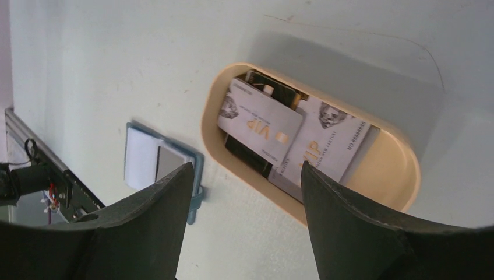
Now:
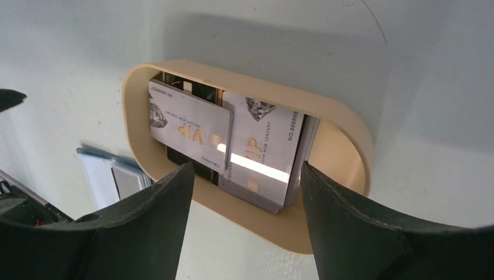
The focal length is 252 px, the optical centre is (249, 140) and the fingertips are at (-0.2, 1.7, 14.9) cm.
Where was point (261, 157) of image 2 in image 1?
[318, 159]
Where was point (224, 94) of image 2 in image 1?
[301, 102]
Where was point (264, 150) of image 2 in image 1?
[322, 154]
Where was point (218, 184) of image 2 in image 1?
[268, 177]
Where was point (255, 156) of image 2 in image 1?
[313, 157]
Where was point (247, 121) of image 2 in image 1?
[315, 127]
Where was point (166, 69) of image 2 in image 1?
[264, 71]
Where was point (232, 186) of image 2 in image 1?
[282, 181]
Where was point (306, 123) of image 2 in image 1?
[367, 138]
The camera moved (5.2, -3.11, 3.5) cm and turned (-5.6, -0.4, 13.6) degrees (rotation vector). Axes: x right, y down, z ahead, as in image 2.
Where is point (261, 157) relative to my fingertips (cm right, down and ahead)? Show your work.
Same point in image 1: (318, 159)
Lens distortion: small
Without the rotation = (318, 159) rotated by (5.6, 0.4, -13.6) degrees = (320, 118)
Disparity in x = 320 − 261 = 59 px
Pixels from centre = 320 − 249 = 71 px
Depth = (focal length × move right − pixels from centre × move ahead) ÷ disparity = (252 × 5.2 − 71 × 3.5) ÷ 59 = (1310.4 − 248.5) ÷ 59 = 1061.9 ÷ 59 = 18.0 cm
Right of the camera = (x − centre x) × depth ÷ focal length = (261 − 249) × 18.0 ÷ 252 = 0.9 cm
Down from the camera = (y − centre y) × depth ÷ focal length = (157 − 140) × 18.0 ÷ 252 = 1.2 cm
From the fingertips = (right, down, depth) − fingertips = (0.9, 1.2, 18.0) − (-0.2, 1.7, 14.9) = (1.1, -0.5, 3.1) cm
Between the fingers? no
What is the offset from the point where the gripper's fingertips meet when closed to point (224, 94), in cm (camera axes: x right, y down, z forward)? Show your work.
Same point in image 1: (301, 102)
Lens distortion: small
Without the rotation = (301, 102) rotated by (5.6, 0.4, -13.6) degrees = (290, 65)
Disparity in x = 290 − 224 = 66 px
Pixels from centre = 290 − 249 = 41 px
Depth = (focal length × move right − pixels from centre × move ahead) ÷ disparity = (252 × 5.2 − 41 × 3.5) ÷ 66 = (1310.4 − 143.5) ÷ 66 = 1166.9 ÷ 66 = 17.7 cm
Right of the camera = (x − centre x) × depth ÷ focal length = (224 − 249) × 17.7 ÷ 252 = -1.8 cm
Down from the camera = (y − centre y) × depth ÷ focal length = (94 − 140) × 17.7 ÷ 252 = -3.2 cm
From the fingertips = (right, down, depth) − fingertips = (-1.8, -3.2, 17.7) − (-0.2, 1.7, 14.9) = (-1.6, -4.9, 2.8) cm
Between the fingers? no
